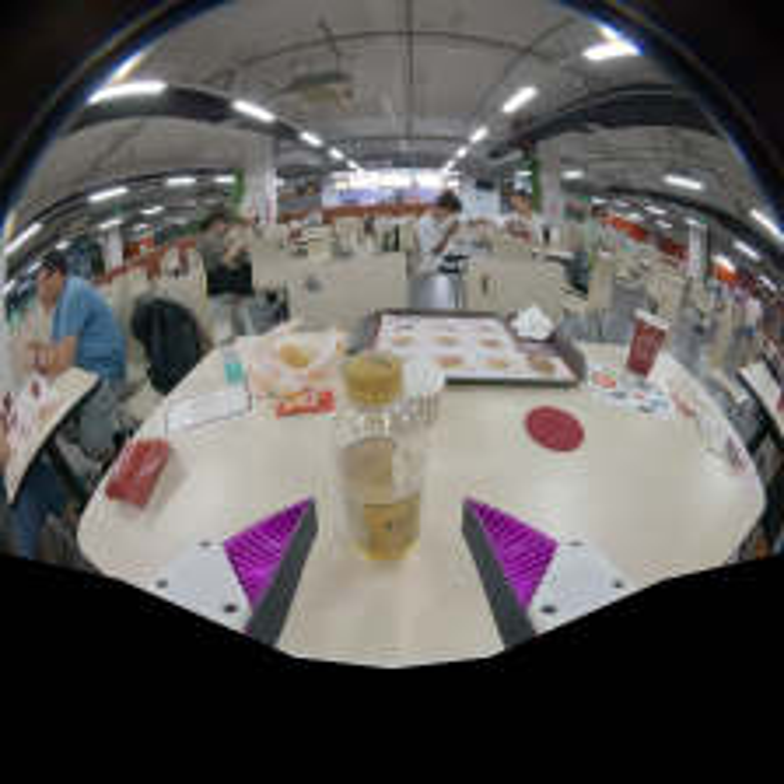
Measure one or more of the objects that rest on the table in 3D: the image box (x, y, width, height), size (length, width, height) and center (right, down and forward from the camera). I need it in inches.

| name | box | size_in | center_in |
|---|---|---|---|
| small clear bottle | [332, 350, 95, 210] | [2.0, 1.7, 7.0] | [-0.3, 2.7, 7.8] |

